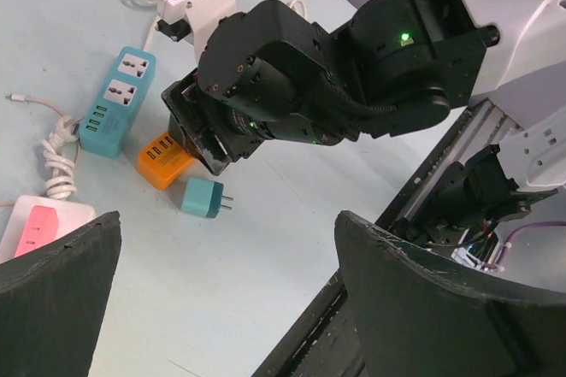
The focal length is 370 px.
Query: In a per-half count of items, which half's total, right or left, does the teal power strip add to?
Result: left
Query: In photo terms, if a rope tied to the pink switch is pulled rightwards, does the pink switch move toward the centre or away from the centre?
Result: toward the centre
Query: Viewing this photo the right way up, on which side of the pink switch does the plug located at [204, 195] appear: left or right?
Result: right
Query: Suppose the robot is aiming for the plug but is positioned above the teal power strip by mistake. To fix this, should it move left or right?
Result: right
Query: If objects in the photo were listed from top to bottom, which of the pink switch or the teal power strip would come earlier?
Result: the teal power strip
